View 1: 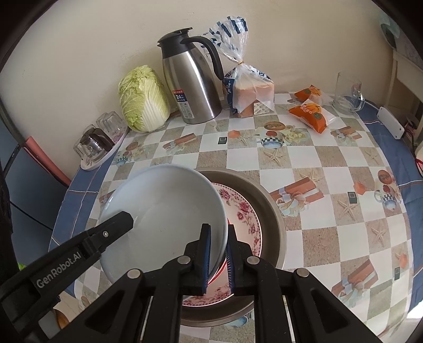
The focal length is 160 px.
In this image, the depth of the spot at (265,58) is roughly 36.2 centimeters.
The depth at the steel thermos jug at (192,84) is 34.9 centimeters.
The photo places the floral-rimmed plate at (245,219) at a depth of 21.7 centimeters.
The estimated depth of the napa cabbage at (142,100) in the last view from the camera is 36.5 centimeters.
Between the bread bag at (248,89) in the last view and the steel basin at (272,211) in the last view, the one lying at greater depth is the bread bag.
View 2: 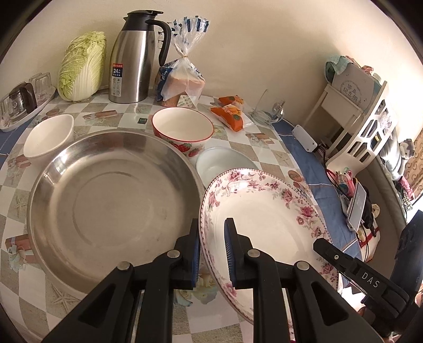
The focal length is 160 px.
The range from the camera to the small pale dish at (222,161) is 27.9 centimeters.
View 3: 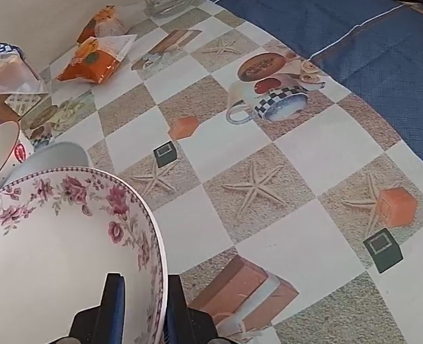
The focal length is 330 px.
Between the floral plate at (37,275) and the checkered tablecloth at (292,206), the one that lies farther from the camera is the checkered tablecloth.
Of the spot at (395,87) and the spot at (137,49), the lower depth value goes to the spot at (395,87).
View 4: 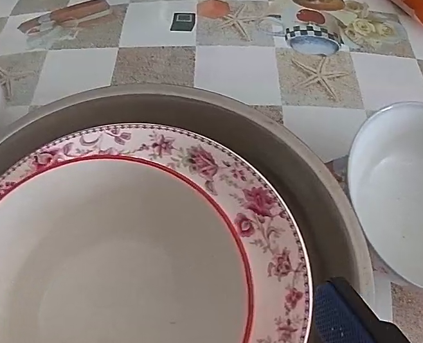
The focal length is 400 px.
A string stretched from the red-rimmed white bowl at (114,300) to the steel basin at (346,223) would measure 12.1 centimeters.
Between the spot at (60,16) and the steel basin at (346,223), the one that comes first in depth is the steel basin at (346,223).
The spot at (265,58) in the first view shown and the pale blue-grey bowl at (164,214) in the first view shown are 51.4 centimeters apart.
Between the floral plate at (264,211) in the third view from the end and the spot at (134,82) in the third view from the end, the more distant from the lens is the spot at (134,82) in the third view from the end.
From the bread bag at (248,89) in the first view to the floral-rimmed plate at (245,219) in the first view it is 29.0 centimeters.
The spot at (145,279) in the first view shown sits 6.5 centimeters from the camera.
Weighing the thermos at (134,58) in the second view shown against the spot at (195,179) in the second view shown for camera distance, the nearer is the spot at (195,179) in the second view shown.
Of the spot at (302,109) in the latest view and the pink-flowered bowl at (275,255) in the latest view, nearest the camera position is the pink-flowered bowl at (275,255) in the latest view.
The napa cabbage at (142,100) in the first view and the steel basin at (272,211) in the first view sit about 41.3 centimeters from each other.
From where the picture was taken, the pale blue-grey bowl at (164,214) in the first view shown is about 14.7 centimeters away.
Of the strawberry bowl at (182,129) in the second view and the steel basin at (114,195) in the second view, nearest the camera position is the steel basin.
